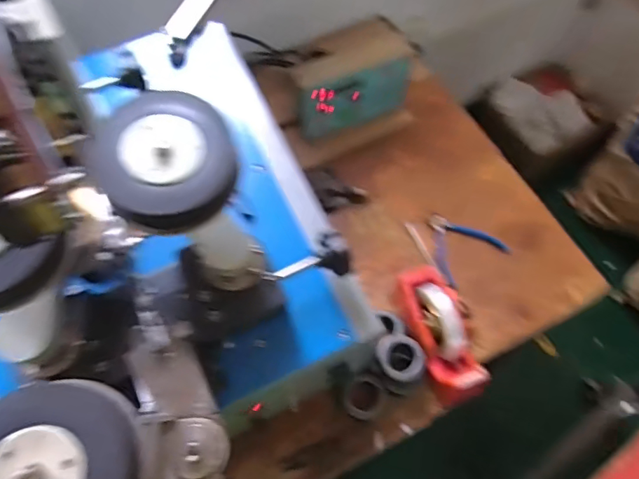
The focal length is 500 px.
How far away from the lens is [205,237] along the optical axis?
0.570 m

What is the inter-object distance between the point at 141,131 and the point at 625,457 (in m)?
0.778

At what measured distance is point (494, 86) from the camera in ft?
5.353

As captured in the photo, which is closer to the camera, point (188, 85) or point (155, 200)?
point (155, 200)

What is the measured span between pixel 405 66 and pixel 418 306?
0.468 metres

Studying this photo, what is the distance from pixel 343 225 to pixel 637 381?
995 mm

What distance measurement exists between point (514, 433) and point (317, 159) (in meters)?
1.231

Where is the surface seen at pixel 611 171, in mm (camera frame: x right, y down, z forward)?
(863, -200, 1476)

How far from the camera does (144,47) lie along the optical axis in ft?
2.484

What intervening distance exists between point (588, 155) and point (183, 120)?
146.4 cm

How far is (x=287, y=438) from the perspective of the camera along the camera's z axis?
747 millimetres

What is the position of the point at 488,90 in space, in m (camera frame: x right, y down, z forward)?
(0.556, -0.491, 1.646)

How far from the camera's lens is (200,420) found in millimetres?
495

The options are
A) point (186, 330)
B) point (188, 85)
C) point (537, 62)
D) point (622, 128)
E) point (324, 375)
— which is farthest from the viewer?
point (537, 62)

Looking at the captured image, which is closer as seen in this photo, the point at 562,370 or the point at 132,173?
the point at 132,173

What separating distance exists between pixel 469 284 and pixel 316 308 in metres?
0.366

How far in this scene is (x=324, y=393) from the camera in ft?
2.521

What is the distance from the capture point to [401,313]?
799mm

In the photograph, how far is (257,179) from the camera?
0.711 m

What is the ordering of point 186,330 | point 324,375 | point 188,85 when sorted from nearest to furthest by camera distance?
point 186,330 → point 324,375 → point 188,85

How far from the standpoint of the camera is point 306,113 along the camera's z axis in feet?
3.057

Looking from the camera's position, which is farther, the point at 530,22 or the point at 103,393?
the point at 530,22

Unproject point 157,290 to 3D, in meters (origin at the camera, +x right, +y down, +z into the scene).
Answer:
(-0.197, 0.062, 0.609)
